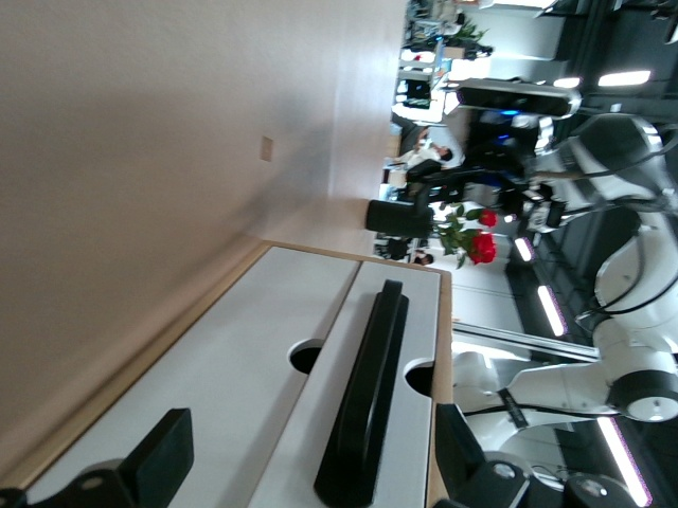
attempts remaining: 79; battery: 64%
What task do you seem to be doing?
Opening or closing a drawer
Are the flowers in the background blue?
No, the flowers are red.
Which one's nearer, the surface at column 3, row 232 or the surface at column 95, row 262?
surface at column 3, row 232
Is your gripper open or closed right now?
My gripper is open.
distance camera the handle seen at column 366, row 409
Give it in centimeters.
22
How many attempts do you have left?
I have 79 attempts left.
